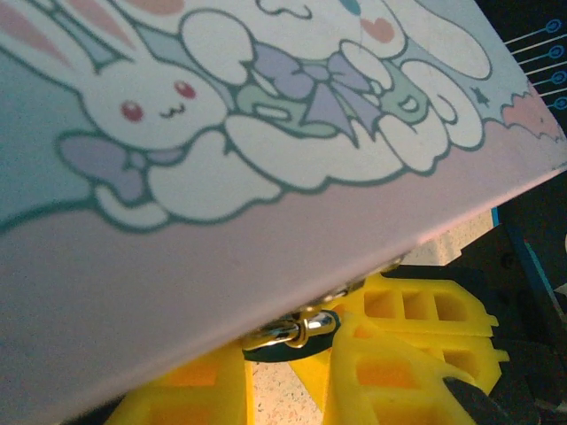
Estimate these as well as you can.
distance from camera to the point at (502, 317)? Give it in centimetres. About 11.6 centimetres.
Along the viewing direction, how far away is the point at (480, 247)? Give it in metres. About 0.147 metres.
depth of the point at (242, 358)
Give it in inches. About 2.7 inches.
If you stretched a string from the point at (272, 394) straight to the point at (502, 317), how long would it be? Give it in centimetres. About 12.7 centimetres.
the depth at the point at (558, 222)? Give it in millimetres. About 516 millimetres.
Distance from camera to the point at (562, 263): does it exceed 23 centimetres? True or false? True.
